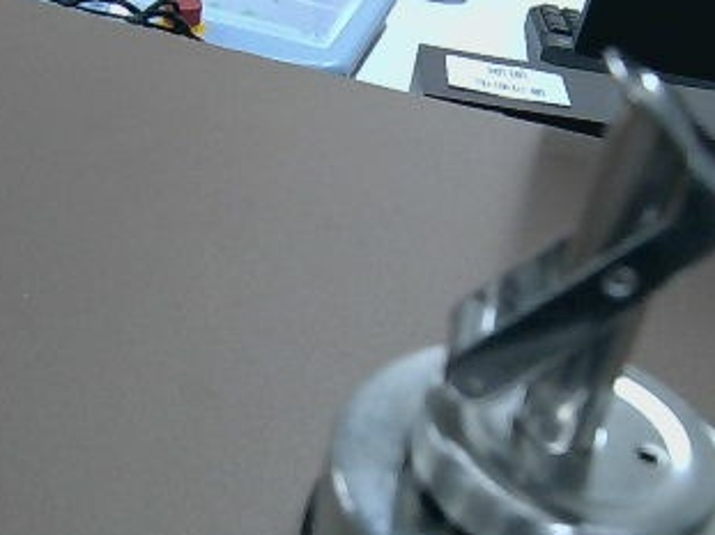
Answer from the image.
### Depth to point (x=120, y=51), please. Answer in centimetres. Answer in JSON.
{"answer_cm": 56.7}

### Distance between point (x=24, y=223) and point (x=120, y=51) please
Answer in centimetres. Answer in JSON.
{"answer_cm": 17.5}

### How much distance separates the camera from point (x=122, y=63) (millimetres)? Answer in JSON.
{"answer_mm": 558}

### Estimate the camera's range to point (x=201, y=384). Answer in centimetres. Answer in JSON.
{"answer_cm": 36.3}

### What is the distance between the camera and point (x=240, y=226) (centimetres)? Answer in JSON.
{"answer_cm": 45.0}

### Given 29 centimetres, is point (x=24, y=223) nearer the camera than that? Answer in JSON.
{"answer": false}

